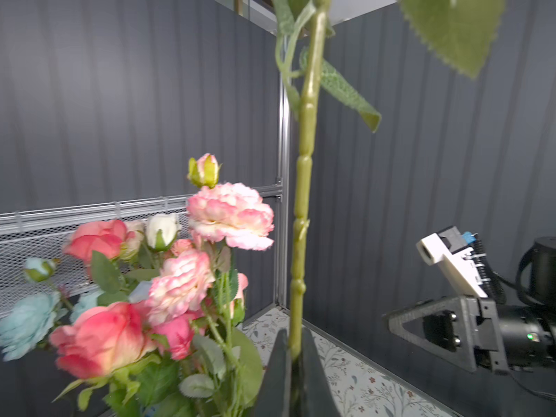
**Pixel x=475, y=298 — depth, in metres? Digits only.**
0.232

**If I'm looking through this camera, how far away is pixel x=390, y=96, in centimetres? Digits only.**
60.4

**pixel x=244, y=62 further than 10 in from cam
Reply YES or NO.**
YES

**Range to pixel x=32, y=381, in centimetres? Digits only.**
50.2

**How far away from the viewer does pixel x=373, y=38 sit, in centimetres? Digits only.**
61.5

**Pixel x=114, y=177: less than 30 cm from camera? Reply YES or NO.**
NO

